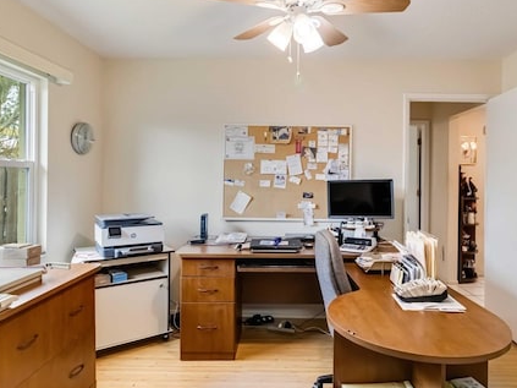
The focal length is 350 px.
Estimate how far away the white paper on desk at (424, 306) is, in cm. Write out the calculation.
Opposite edges: (397, 304), (463, 305)
Actual size ≈ 29.2 cm
Apparent size = √((463 - 397)² + (305 - 304)²) = 66 px
Distance from the camera = focal length · actual size / apparent size = 350 · 29.2 / 66 = 154.8 cm
